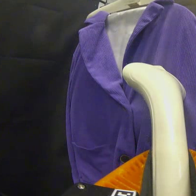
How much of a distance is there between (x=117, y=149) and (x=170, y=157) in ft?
0.66

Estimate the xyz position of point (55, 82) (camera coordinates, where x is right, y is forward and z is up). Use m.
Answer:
(-0.273, 0.963, 0.096)

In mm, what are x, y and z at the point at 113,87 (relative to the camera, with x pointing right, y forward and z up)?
(30, 301, 22)

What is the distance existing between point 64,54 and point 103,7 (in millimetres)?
615

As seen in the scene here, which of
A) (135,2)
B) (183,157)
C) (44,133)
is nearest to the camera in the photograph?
(183,157)

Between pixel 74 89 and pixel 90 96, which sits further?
pixel 74 89

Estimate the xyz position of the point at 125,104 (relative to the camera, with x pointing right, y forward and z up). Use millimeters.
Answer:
(50, 285, -13)

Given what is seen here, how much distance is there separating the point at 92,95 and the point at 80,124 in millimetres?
91

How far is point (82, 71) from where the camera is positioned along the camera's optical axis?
0.38 meters

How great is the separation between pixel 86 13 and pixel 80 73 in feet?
3.33

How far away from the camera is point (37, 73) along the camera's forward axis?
88.6cm

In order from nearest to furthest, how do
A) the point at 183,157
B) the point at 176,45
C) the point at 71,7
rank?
1. the point at 183,157
2. the point at 176,45
3. the point at 71,7

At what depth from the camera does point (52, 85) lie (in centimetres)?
95.0

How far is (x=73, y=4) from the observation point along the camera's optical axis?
40.80 inches

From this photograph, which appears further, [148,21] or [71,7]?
[71,7]

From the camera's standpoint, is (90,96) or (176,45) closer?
(176,45)

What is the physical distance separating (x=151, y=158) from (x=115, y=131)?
20.3 centimetres

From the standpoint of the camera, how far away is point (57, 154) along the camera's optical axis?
925 millimetres

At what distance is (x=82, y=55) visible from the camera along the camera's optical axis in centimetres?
34.2

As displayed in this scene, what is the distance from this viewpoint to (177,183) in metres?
0.09

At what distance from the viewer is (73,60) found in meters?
0.46

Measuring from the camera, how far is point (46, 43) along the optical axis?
91.5 cm

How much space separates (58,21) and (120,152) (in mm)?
1028
